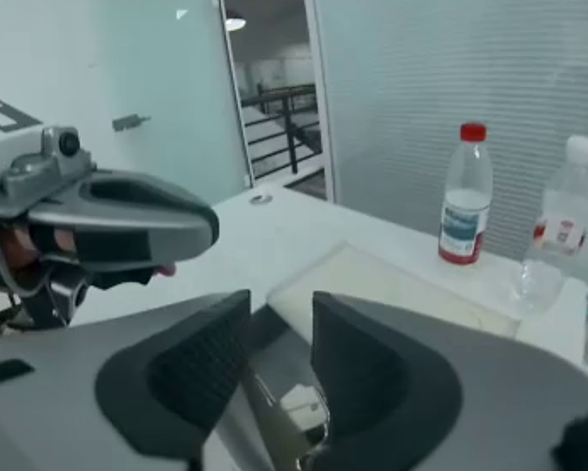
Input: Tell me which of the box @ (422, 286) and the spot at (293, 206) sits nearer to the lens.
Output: box @ (422, 286)
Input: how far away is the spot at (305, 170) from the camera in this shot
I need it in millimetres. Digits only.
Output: 2823
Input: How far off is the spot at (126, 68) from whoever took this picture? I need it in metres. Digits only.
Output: 1.173
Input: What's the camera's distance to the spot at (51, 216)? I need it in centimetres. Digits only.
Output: 10.4
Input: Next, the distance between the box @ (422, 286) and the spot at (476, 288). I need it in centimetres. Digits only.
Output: 13.7
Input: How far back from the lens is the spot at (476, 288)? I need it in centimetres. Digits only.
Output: 35.3
